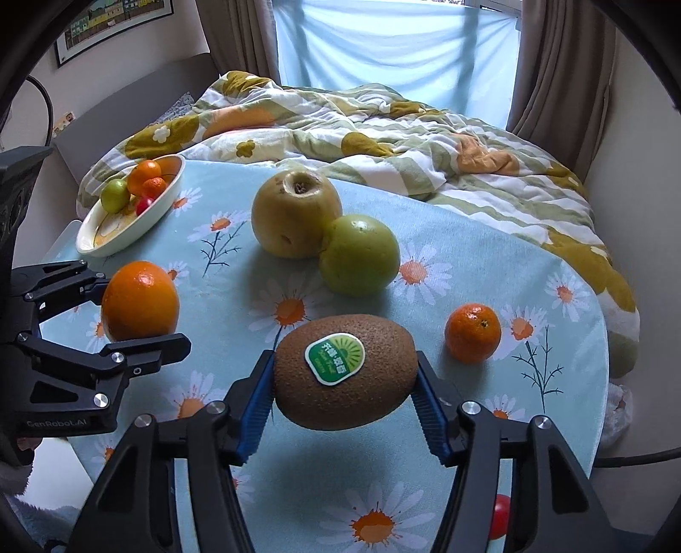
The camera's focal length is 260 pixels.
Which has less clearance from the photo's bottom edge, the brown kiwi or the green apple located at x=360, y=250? the brown kiwi
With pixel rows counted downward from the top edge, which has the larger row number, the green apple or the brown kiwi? the brown kiwi
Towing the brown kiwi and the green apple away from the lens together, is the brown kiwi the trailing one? yes
